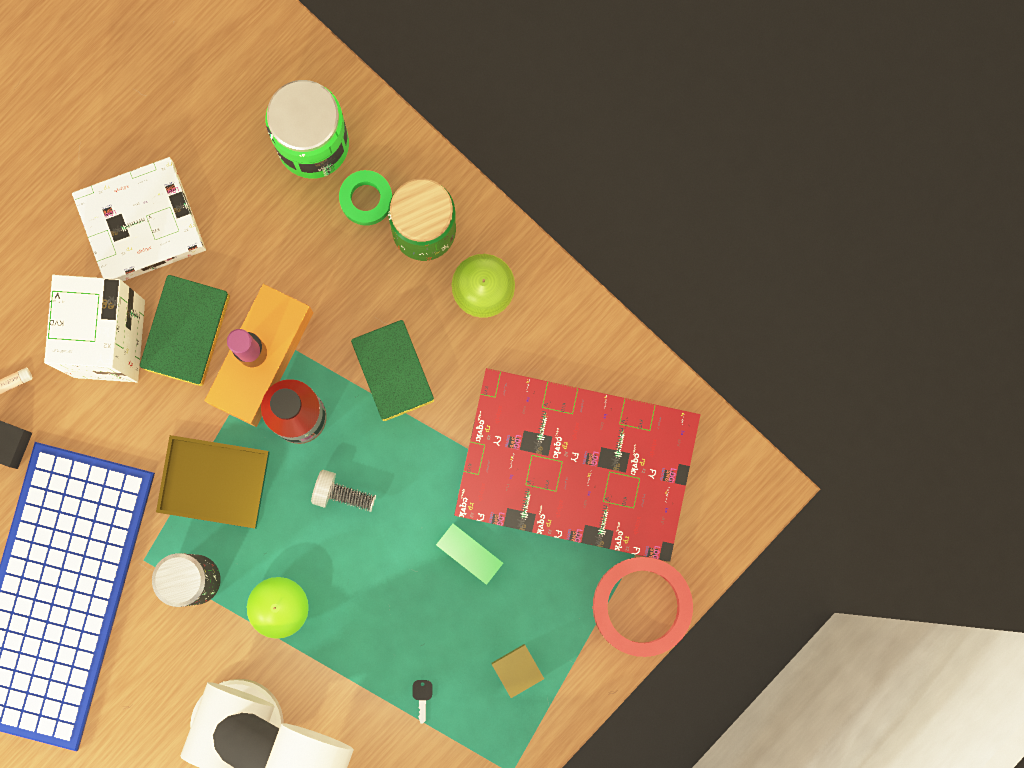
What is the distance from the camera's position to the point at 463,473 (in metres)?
2.144

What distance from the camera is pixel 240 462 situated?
2.156 metres

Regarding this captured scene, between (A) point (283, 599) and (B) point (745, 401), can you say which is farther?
(B) point (745, 401)

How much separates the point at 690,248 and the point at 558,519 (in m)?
1.032

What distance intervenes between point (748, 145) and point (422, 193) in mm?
1150

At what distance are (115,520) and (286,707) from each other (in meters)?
0.267

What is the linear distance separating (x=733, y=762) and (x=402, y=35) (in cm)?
120.0

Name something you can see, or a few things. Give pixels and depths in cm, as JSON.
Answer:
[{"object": "cylinder", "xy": [243, 345], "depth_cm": 197.2}, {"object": "bolt", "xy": [339, 493], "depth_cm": 213.1}]

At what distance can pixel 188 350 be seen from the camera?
2.143 m

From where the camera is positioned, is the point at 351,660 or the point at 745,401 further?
the point at 745,401

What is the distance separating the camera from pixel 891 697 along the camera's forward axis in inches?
89.35

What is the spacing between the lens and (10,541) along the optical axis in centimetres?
213.4

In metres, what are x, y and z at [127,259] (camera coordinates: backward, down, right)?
(-2.147, -0.132, -0.407)

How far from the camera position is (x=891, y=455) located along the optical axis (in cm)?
306.4

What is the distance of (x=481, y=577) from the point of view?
7.012 ft

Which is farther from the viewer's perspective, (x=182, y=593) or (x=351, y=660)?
(x=351, y=660)

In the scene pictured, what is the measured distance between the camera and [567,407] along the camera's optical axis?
215.3cm

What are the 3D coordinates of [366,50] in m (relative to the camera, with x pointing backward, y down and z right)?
(-3.105, -0.511, -0.223)
